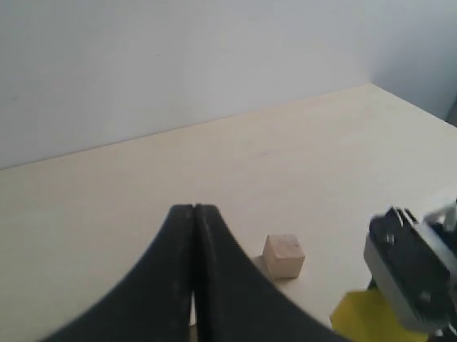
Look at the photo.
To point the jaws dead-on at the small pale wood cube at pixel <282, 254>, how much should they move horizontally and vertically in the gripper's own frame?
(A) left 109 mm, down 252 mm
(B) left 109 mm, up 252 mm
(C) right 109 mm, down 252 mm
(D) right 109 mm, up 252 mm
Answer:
C
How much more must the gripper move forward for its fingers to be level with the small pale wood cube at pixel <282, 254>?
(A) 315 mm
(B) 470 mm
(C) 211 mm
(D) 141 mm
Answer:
A
